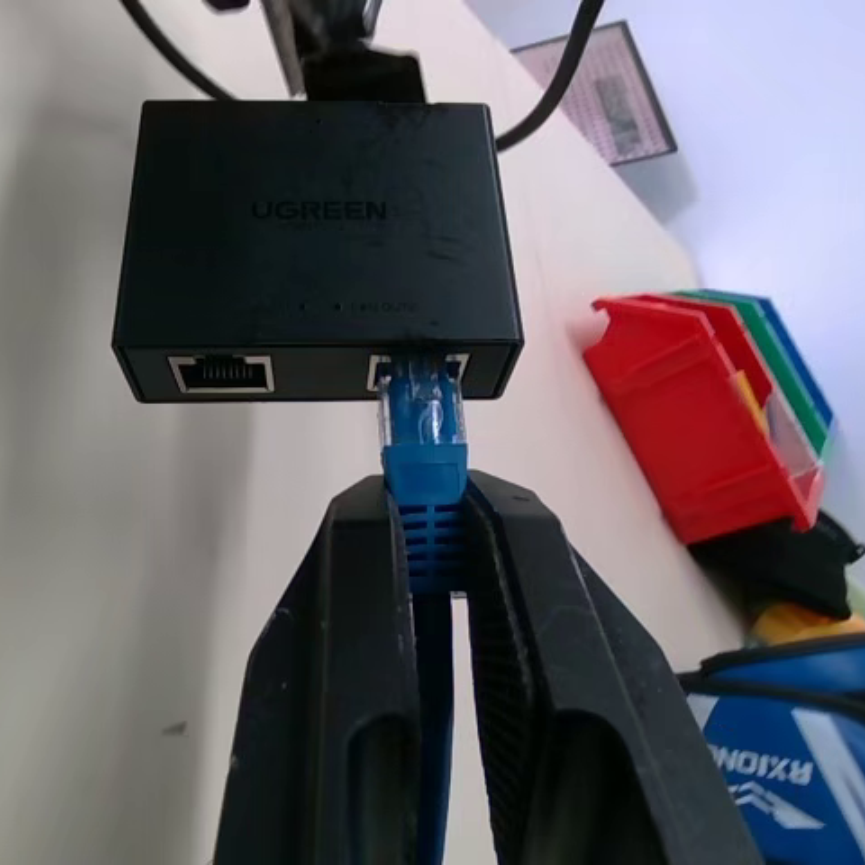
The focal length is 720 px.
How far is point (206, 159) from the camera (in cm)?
11.7
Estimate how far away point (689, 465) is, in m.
0.442
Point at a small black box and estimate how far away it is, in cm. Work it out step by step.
Position in the image: (312, 238)
Opposite edges: (125, 251), (509, 251)
Size in the image = 509 - 125 = 384 px
Physical size ≈ 5.9 cm
Depth = focal length × physical size / size in the image = 720 × 5.9 / 384 = 11.1 cm
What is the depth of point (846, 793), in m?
0.284
